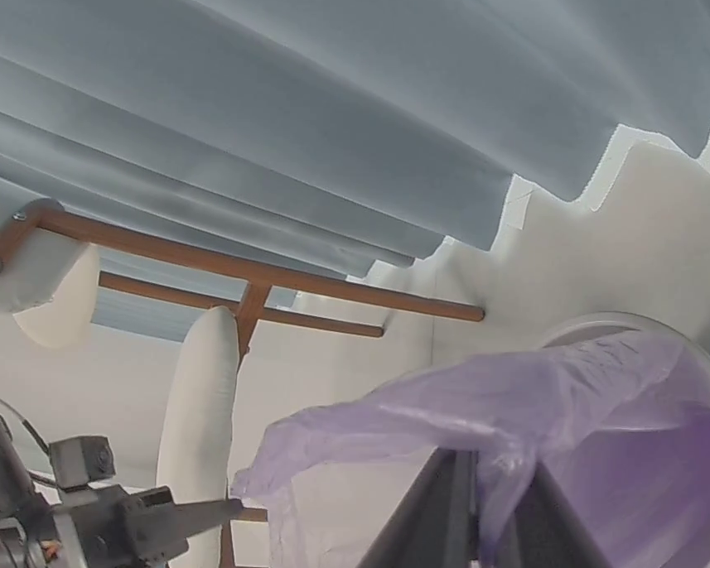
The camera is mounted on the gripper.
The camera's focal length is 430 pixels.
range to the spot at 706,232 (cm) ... 39.2
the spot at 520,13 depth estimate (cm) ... 31.7
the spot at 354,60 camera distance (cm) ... 38.8
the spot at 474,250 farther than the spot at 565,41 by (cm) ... 48.0
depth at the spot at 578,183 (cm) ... 54.0
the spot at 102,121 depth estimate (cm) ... 56.8
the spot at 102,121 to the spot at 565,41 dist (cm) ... 60.4
